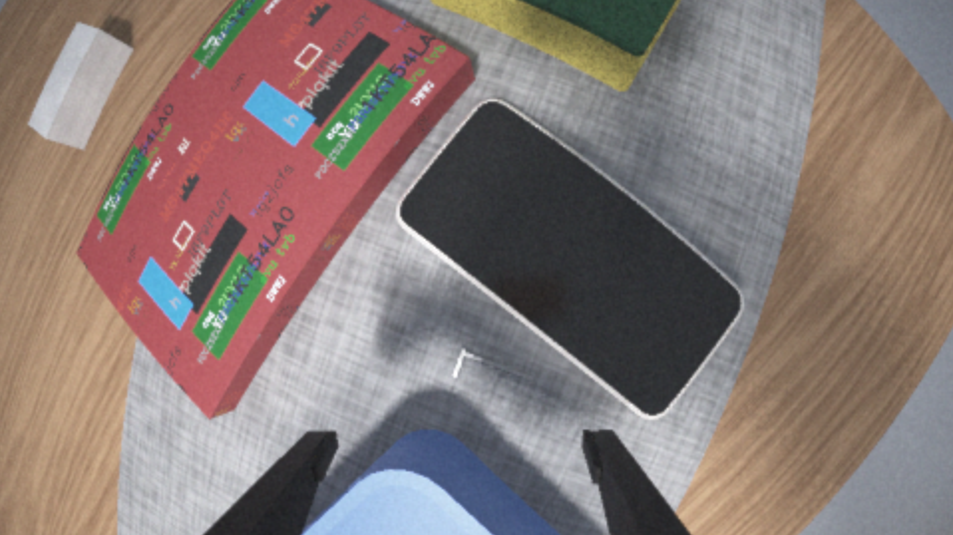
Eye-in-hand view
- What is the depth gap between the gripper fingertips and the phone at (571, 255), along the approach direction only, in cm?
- 6.4 cm
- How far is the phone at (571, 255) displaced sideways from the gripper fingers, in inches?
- Right by 1.7 in
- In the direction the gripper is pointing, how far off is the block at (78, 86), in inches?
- 4.1 in
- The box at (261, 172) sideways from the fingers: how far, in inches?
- Left by 3.4 in
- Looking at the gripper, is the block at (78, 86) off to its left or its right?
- Left
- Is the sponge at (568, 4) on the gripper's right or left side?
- Right
